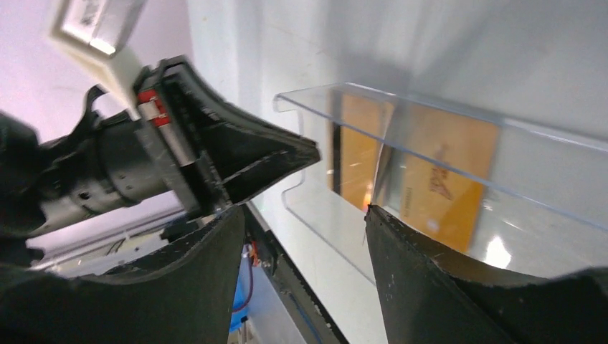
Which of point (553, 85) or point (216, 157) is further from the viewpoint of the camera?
point (216, 157)

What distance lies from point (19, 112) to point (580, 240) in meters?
0.749

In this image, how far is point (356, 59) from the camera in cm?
22.3

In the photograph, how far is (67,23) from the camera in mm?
141

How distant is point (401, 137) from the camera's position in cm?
19.1

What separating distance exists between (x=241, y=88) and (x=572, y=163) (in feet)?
1.214

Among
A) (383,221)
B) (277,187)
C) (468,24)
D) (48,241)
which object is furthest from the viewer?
(48,241)

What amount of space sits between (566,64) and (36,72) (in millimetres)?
683

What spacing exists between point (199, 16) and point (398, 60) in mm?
402

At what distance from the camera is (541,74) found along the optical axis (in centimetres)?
13.3

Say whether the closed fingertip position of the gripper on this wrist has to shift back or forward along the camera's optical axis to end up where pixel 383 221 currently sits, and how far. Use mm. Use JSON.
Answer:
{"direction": "back", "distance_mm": 33}

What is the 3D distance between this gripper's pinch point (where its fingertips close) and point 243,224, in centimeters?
3.1

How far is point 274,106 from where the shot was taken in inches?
13.75

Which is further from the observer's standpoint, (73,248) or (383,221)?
(73,248)

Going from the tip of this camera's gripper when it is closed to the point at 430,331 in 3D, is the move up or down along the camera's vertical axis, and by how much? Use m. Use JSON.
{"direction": "down", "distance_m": 0.020}

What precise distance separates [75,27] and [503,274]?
0.625 ft

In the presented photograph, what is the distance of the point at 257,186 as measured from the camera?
23.3cm

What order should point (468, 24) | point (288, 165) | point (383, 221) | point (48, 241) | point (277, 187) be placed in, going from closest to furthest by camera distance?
point (383, 221), point (468, 24), point (288, 165), point (277, 187), point (48, 241)

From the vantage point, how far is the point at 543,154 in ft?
0.464

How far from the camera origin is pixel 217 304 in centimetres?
10.0

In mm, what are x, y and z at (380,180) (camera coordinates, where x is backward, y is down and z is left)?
(-216, 5, -52)

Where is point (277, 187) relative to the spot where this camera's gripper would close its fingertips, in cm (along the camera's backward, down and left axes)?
(-27.3, 0.2, 4.0)

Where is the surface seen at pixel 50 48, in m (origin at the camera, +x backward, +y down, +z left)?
(-0.495, -0.203, 0.415)

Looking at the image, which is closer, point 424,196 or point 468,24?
point 468,24

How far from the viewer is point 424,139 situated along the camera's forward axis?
184 mm

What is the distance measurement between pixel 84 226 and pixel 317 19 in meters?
0.786

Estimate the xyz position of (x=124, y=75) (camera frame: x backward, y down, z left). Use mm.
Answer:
(-157, -50, 94)
